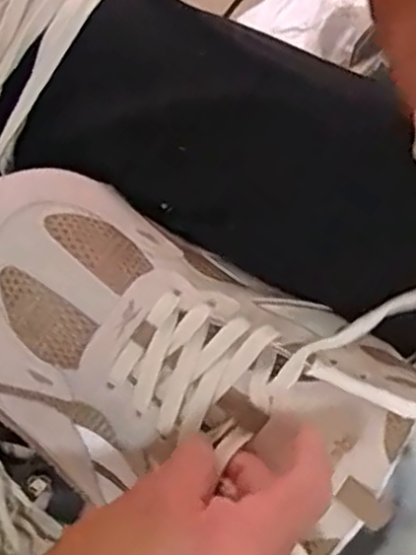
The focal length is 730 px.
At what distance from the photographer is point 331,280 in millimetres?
347

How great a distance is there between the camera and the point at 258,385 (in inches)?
12.33

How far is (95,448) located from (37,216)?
0.365 feet

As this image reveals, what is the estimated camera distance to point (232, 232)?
0.36 metres

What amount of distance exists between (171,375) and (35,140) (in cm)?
14.0

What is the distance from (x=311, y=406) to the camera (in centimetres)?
31.7

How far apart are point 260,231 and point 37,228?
0.357 ft

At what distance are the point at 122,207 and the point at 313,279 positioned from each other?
9.8 centimetres

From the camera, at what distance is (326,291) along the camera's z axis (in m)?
0.35

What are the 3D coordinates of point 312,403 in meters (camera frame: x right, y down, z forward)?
(0.045, 0.054, 0.318)

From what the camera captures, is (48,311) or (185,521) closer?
(185,521)

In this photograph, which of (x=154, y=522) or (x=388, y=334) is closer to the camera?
(x=154, y=522)

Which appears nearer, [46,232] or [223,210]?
[46,232]

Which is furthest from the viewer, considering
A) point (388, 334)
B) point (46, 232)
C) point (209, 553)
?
point (388, 334)

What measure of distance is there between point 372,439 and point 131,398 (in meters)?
0.10

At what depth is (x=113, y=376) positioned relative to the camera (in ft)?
1.04

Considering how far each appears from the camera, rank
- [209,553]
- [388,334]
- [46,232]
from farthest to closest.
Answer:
1. [388,334]
2. [46,232]
3. [209,553]

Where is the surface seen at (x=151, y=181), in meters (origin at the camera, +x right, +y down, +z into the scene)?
(-0.028, -0.048, 0.363)

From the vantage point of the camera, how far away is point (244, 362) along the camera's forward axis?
0.32 meters

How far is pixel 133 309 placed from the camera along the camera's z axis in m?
0.32

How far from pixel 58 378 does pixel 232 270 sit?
0.10 m

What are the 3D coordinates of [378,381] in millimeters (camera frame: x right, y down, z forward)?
(71, 44, 309)

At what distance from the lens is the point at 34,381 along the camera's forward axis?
1.074 feet
